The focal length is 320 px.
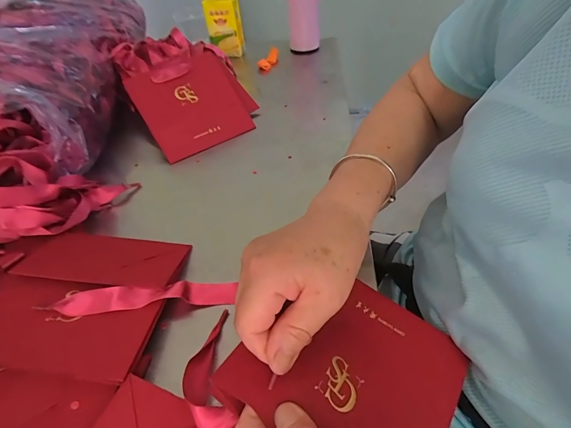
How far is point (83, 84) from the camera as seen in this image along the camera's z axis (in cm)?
47.4

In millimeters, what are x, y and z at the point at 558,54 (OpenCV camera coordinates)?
(141, -82, 165)

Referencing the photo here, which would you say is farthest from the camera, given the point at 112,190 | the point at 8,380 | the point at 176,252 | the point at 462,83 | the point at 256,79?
the point at 256,79

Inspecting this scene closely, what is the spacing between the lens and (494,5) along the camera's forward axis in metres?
0.22

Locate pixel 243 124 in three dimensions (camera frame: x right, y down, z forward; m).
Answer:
(-0.063, -0.136, 0.486)

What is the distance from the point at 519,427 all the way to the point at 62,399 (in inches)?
12.01

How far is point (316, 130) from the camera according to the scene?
1.584 feet

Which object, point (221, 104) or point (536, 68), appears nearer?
point (536, 68)

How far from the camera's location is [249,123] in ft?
1.60

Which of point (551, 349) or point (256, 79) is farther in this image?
point (256, 79)

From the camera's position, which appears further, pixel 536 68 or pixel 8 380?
pixel 8 380

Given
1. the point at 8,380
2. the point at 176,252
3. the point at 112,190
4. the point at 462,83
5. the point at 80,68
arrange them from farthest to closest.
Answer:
1. the point at 80,68
2. the point at 112,190
3. the point at 176,252
4. the point at 462,83
5. the point at 8,380

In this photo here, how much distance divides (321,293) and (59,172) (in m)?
0.35

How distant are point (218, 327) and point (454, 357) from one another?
0.18 m

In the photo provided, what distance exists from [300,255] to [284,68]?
0.56 metres

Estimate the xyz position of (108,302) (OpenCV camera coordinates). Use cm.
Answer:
(-14.5, 7.3, 26.3)

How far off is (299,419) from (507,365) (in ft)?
0.44

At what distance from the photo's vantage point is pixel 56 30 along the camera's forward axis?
485mm

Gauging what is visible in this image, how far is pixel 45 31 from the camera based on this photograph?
472 millimetres

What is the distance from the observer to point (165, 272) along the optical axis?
29.1 cm

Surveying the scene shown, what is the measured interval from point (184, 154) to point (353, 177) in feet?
0.92

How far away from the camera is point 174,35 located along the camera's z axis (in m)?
0.56

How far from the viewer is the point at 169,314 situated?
0.910 ft
